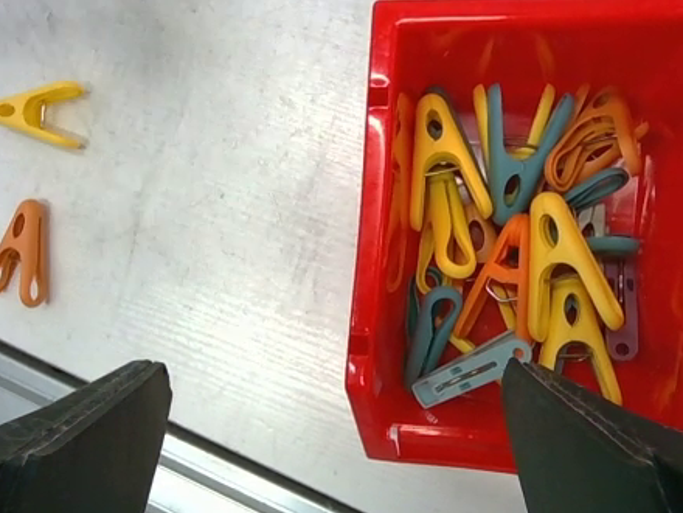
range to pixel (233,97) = 12.5 inches.
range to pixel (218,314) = 12.4 inches.
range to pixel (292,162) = 12.1 inches.
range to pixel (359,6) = 11.9 inches.
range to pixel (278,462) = 12.0 inches.
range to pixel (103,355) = 13.0 inches.
